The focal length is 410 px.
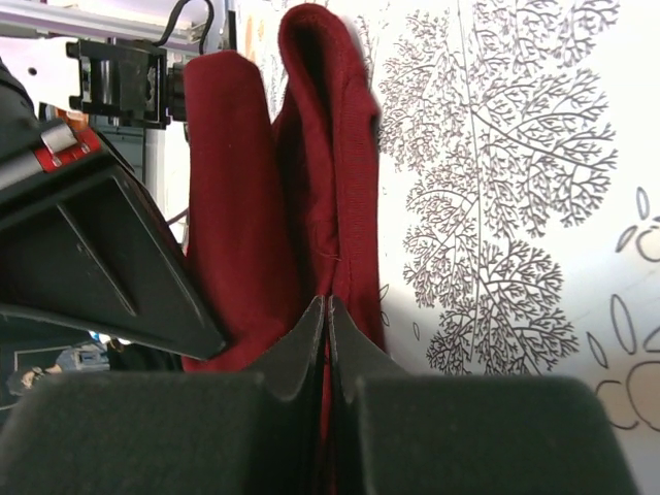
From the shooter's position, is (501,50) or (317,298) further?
(317,298)

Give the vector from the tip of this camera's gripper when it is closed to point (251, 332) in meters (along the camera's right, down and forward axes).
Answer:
(-0.031, 0.013, 0.015)

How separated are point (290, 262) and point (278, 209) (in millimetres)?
24

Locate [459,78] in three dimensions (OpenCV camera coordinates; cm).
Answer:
(3.5, -4.7, 10.8)

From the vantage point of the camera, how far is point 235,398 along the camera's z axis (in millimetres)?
33

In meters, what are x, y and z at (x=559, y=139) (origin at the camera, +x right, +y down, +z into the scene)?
(0.046, -0.023, 0.081)

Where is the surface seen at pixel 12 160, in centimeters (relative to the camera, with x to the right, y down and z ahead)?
(-10.5, -3.0, 13.2)

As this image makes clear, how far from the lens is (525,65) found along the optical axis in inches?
3.48

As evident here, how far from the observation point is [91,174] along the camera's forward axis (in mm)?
142

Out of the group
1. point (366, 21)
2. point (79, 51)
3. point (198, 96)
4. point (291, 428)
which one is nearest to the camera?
point (291, 428)

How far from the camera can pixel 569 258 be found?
0.079m

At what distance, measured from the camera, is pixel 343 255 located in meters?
0.154

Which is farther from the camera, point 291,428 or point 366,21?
point 366,21

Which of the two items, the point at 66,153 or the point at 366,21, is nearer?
the point at 66,153

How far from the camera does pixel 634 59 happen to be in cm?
6.8

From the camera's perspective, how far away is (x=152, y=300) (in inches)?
6.14

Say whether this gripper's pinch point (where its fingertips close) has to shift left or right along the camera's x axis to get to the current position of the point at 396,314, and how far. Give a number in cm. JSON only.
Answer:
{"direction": "right", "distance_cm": 2.4}

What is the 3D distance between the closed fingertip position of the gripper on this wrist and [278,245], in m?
0.041

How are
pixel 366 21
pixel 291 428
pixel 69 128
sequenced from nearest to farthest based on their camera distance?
pixel 291 428 < pixel 69 128 < pixel 366 21

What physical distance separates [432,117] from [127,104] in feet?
1.228

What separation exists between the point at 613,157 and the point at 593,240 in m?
0.015

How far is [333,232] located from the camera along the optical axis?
16.4 cm

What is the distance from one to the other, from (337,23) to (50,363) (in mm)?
1118

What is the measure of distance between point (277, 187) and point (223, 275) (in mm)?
48

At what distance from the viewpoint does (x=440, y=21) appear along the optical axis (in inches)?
4.53

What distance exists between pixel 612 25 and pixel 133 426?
9.4 cm

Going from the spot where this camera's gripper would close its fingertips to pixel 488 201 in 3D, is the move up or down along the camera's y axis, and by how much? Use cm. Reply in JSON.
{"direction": "up", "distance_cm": 3.1}
